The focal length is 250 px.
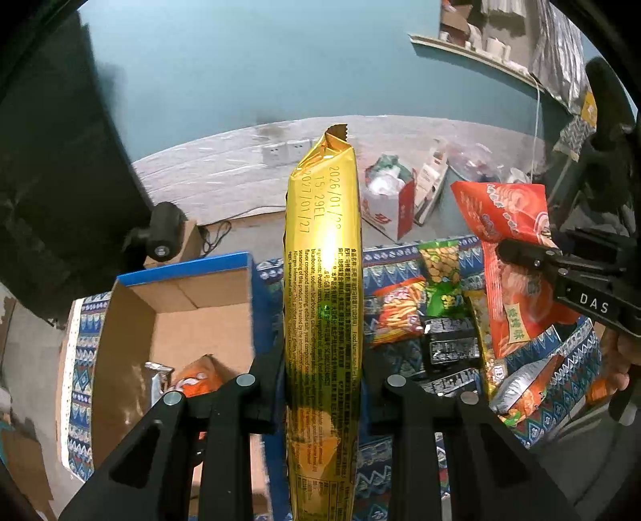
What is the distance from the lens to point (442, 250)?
1.098ft

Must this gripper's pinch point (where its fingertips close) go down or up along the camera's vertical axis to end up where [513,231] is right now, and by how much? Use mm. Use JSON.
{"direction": "up", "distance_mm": 64}

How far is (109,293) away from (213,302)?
0.279m

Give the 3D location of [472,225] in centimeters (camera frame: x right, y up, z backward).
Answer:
(13.6, 4.0, -18.5)

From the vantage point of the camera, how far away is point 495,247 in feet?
0.565

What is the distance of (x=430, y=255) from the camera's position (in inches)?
12.90

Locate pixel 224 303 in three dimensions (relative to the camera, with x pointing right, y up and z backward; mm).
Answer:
(-145, -51, -355)

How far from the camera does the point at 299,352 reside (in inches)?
3.53

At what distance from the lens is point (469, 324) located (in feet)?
1.019

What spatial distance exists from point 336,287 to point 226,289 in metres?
0.272

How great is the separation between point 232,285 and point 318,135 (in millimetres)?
655

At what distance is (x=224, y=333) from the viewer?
33.8cm

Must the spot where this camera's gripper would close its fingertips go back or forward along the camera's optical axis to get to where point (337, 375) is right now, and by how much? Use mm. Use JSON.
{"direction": "back", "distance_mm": 44}

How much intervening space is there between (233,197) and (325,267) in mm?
915

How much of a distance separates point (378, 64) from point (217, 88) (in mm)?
505

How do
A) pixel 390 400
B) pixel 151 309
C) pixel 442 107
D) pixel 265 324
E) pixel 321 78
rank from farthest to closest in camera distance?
1. pixel 442 107
2. pixel 321 78
3. pixel 151 309
4. pixel 265 324
5. pixel 390 400

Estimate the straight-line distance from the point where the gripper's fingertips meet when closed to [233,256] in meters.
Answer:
0.183

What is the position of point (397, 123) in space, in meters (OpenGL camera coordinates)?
(0.281, 0.524, -0.732)

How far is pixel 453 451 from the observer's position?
0.051 metres

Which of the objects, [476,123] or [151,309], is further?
[476,123]

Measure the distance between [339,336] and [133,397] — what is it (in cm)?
35.4

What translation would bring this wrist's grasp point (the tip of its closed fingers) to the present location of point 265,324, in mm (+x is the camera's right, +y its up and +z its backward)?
(-63, -29, -149)

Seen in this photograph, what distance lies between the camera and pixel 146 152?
2.100 feet

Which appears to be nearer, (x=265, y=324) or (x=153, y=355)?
(x=265, y=324)

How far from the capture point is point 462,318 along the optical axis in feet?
1.044

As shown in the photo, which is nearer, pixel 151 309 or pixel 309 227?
pixel 309 227

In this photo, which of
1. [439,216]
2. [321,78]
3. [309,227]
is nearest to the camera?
[309,227]
